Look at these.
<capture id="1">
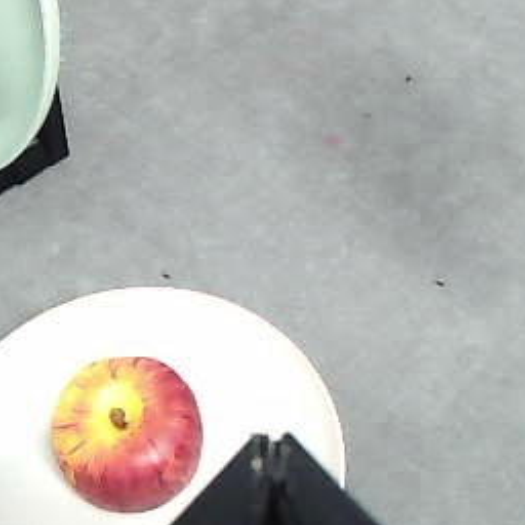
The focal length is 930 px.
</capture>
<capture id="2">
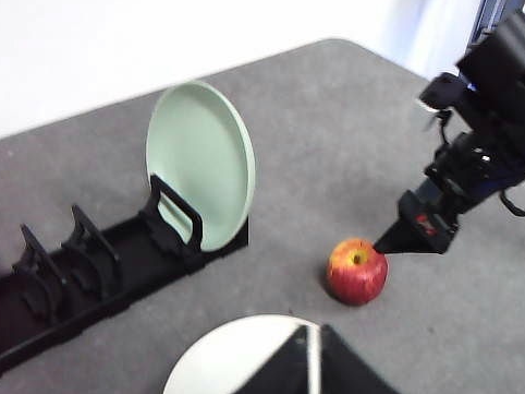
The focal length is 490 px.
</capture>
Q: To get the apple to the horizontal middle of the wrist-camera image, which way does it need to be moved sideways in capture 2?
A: left
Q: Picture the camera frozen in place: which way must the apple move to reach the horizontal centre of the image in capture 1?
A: right
